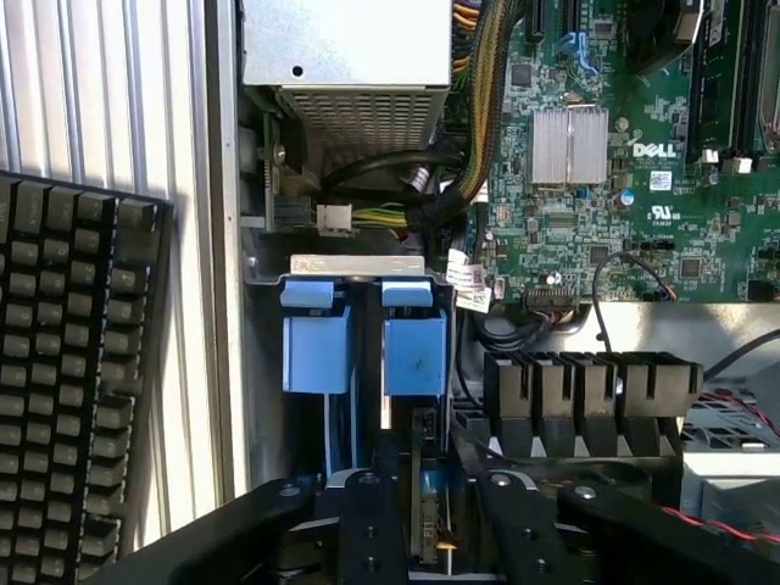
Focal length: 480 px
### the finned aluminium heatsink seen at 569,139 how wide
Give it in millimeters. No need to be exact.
about 43 mm

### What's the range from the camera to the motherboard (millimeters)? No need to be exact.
about 289 mm

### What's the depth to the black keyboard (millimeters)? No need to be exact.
about 282 mm

